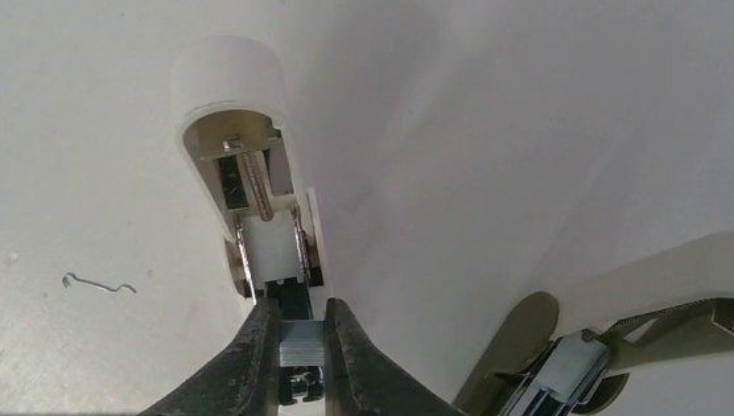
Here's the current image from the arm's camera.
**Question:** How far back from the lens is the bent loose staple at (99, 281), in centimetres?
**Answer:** 16.2 centimeters

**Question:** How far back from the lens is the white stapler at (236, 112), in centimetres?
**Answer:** 10.7 centimeters

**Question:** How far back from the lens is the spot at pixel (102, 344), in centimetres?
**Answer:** 16.3 centimeters

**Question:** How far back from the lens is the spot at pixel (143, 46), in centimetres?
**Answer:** 16.1 centimeters

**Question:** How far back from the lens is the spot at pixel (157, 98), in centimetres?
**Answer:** 16.2 centimeters

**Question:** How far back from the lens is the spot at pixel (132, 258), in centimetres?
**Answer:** 16.3 centimeters

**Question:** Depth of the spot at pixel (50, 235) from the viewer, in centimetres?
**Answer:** 16.0 centimeters

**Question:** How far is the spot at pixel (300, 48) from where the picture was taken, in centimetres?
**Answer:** 16.7 centimeters

